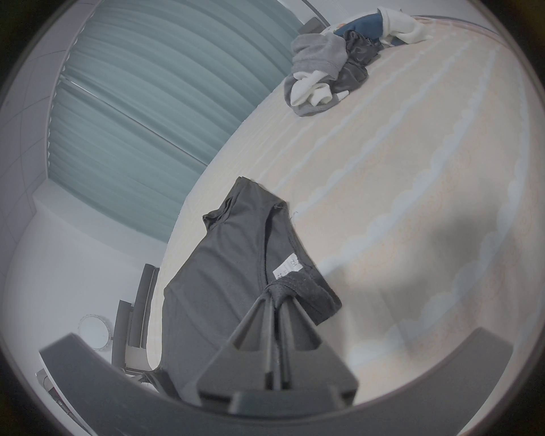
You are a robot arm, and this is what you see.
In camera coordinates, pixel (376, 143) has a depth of 5.4 inches.
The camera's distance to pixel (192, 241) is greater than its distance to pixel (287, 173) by 9.7 inches.
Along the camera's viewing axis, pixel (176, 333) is 10.7 inches out.
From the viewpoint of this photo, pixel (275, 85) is 42.4 inches away.
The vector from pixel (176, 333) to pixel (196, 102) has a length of 64.3 inches.
